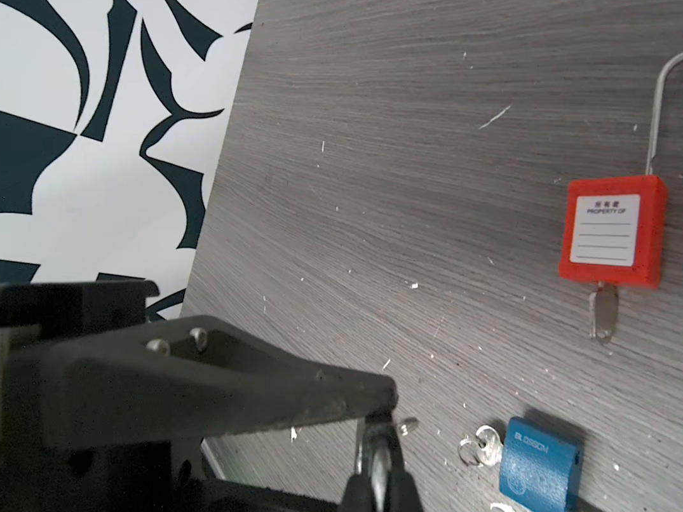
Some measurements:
Operator: Suppose the thin silver key at (377, 479) leans over sideways onto the blue padlock at (540, 476). Which side of the thin silver key at (377, 479) should be propped, left or right, camera's view?
Robot: right
Operator: Starting a slow upward pan at the bottom of the picture, which would a viewer see before the other: the red padlock at (612, 231) or the thin silver key at (377, 479)?
Robot: the thin silver key
Operator: To centre the red padlock at (612, 231), which direction would be counterproductive to pan, right or left?
Robot: left
Operator: To put the red padlock at (612, 231) at the image centre by turning the camera, should the camera turn right or left?
Robot: right
Operator: Does a rightward nudge carry the blue padlock at (540, 476) away from the centre or toward the centre of the image?
Robot: away from the centre
Operator: Would a rightward swipe starting at the thin silver key at (377, 479), as seen by the camera, head toward the small key at (607, 316)?
Robot: yes
